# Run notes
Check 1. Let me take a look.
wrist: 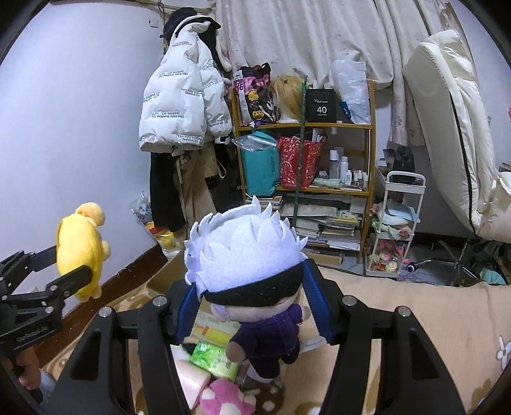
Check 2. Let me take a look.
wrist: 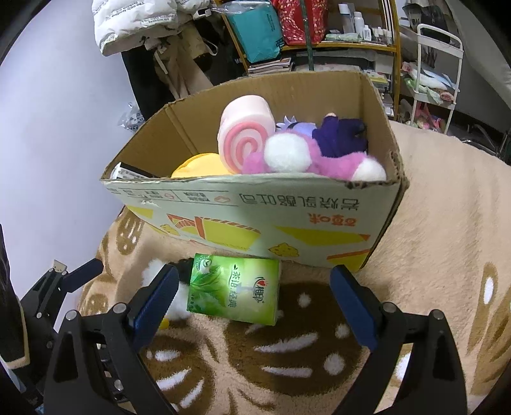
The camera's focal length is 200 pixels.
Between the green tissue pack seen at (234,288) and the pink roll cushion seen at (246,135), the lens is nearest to the green tissue pack.
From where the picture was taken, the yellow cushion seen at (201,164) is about 8.4 inches away.
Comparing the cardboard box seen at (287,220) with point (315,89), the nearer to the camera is the cardboard box seen at (287,220).
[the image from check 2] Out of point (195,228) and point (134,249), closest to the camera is point (195,228).
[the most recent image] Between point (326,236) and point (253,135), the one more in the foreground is point (326,236).
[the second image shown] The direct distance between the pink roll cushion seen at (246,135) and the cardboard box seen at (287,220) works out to 4.0 inches.
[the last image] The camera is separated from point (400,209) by 6.3 inches.
